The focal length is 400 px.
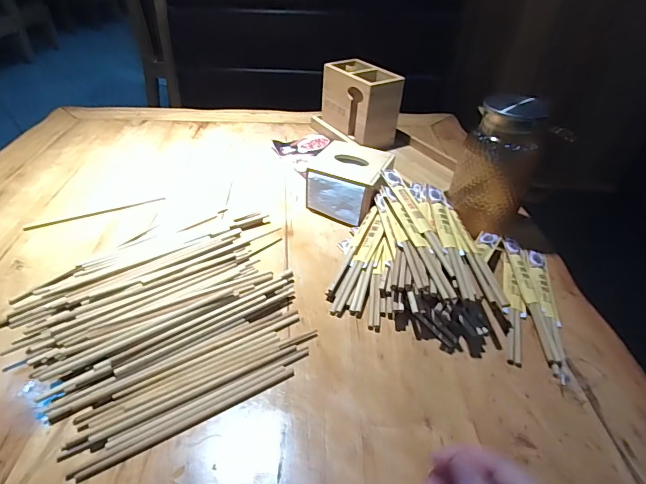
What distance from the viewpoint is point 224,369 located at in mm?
466

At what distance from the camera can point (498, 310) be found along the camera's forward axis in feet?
1.893

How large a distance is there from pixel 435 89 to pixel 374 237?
142.2 centimetres

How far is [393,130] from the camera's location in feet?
3.096

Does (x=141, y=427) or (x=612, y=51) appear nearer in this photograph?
(x=141, y=427)

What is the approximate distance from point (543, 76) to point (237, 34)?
1.218 m

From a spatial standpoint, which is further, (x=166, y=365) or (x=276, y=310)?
(x=276, y=310)

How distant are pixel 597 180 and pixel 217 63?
1.584 metres

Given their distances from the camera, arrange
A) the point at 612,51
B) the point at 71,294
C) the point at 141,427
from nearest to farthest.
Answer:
the point at 141,427
the point at 71,294
the point at 612,51

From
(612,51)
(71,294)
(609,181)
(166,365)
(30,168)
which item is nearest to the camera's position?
(166,365)

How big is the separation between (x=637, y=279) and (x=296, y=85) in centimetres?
153.1

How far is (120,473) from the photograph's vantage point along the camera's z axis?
1.231ft

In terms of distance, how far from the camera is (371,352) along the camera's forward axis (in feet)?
1.676

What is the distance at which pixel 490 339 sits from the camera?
541 mm

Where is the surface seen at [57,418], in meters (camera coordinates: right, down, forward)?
(-0.278, 0.185, 0.401)

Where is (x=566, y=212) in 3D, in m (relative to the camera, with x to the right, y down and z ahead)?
(0.954, -0.118, 1.691)

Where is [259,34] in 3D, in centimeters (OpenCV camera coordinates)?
(-28.4, -92.2, 177.6)

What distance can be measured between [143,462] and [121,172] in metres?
0.609

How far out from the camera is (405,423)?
442 mm

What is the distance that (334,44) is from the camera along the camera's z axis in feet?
6.189

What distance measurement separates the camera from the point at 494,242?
2.144 ft

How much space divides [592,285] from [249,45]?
5.495 ft
